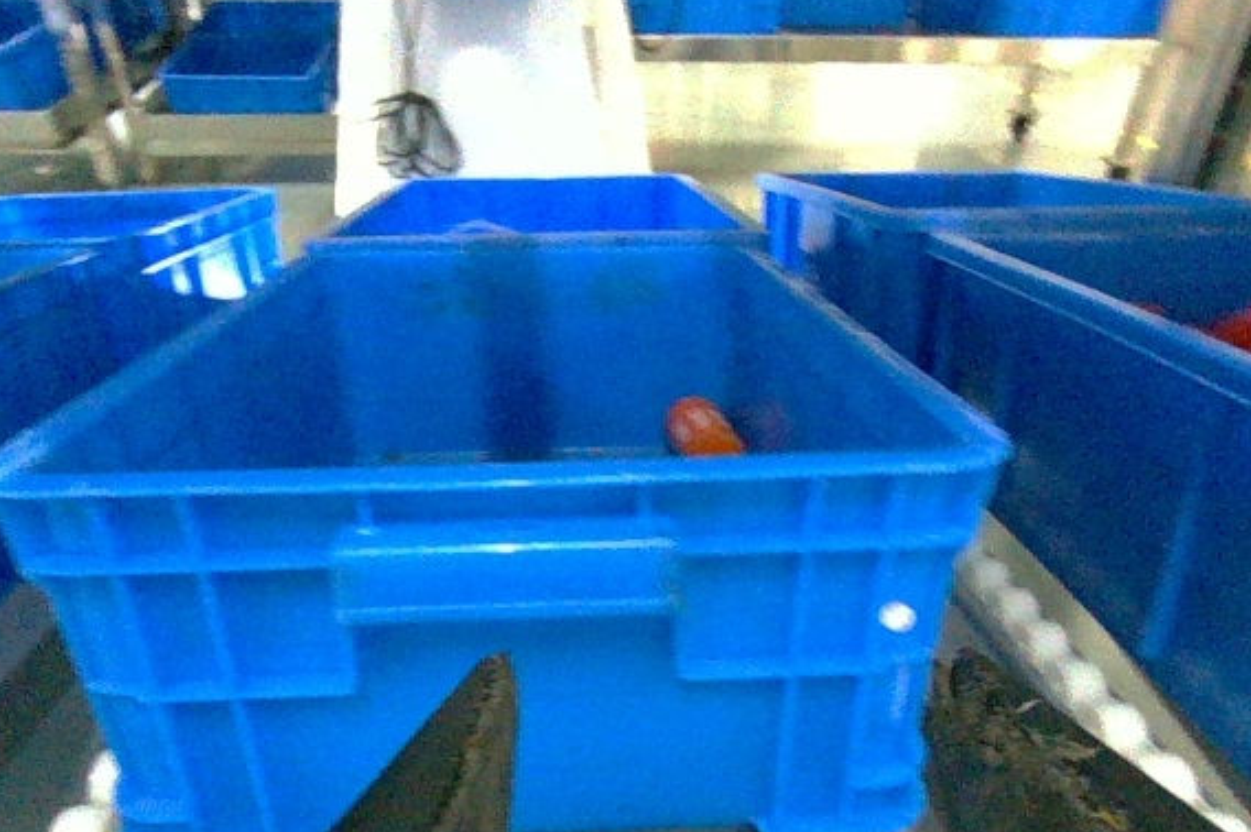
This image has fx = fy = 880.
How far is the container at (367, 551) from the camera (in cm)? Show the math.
Physical size ≈ 29.8 cm
Edge pixels: (23, 570), (978, 520)
Apparent size = √((978 − 23)² + (570 − 520)²) = 956 px
Distance from the camera = focal length × physical size / apparent size = 880 × 29.8 / 956 = 27.4 cm
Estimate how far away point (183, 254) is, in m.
0.791
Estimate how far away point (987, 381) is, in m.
0.612
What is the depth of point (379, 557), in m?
0.256
